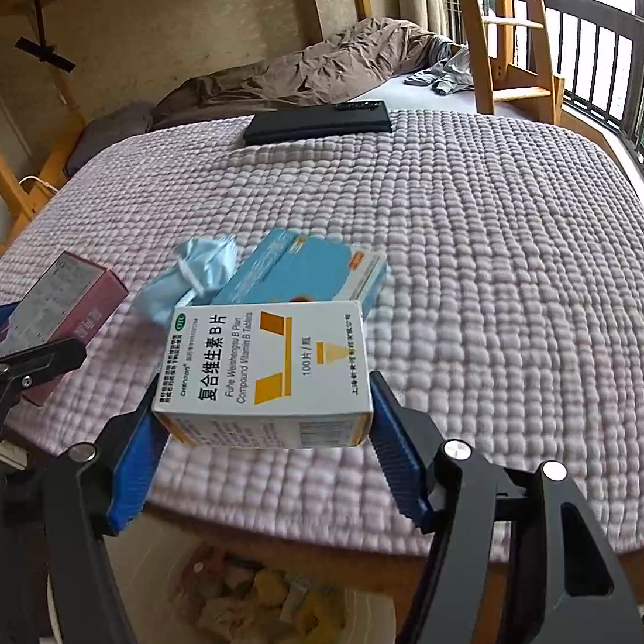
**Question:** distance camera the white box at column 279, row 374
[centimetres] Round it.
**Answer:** 10

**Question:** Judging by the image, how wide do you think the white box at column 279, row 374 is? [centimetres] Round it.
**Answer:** 6

